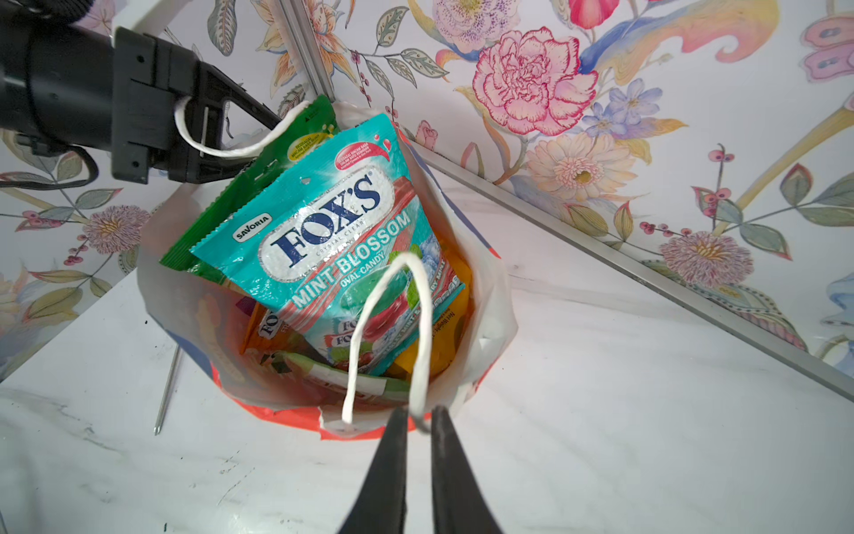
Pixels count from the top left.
Query: Should an alarm that triggers when the teal packet at (307, 247) is left of the gripper in the camera view stay silent?
Result: No.
Query: Sweeping left in the camera image, does the gripper travel away from or toward the teal packet at (307, 247)?
Result: Toward.
